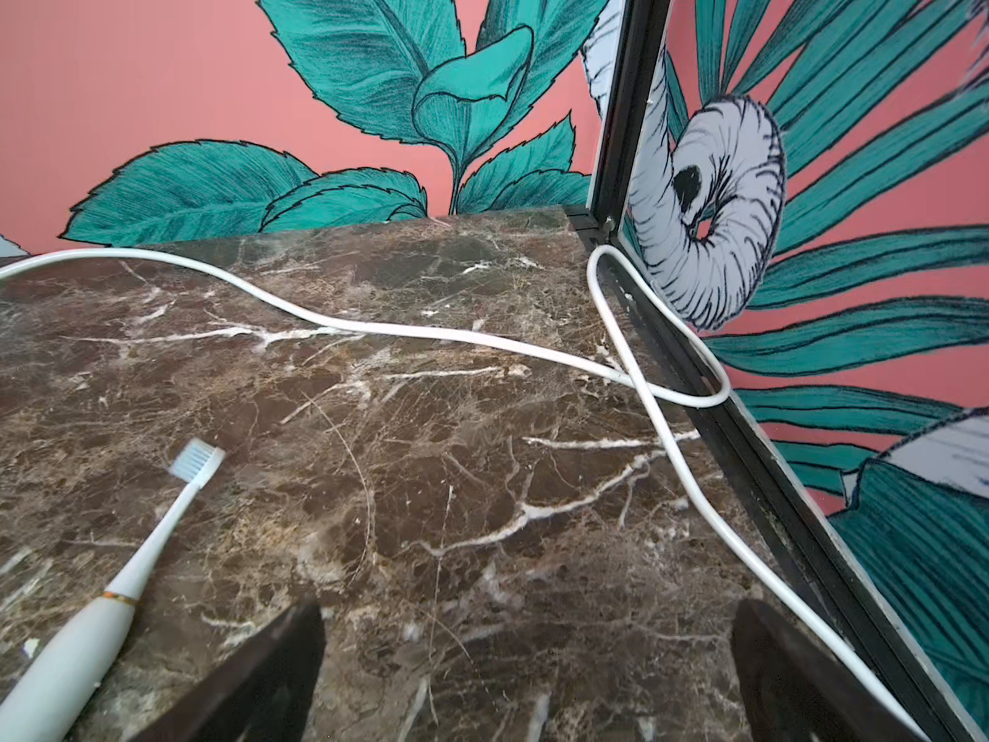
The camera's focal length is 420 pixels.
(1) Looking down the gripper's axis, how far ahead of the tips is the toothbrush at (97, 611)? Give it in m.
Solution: about 0.054 m
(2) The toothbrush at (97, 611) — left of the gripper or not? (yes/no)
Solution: yes
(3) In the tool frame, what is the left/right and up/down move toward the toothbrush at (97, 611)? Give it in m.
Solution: 0.184 m left, 0.074 m down
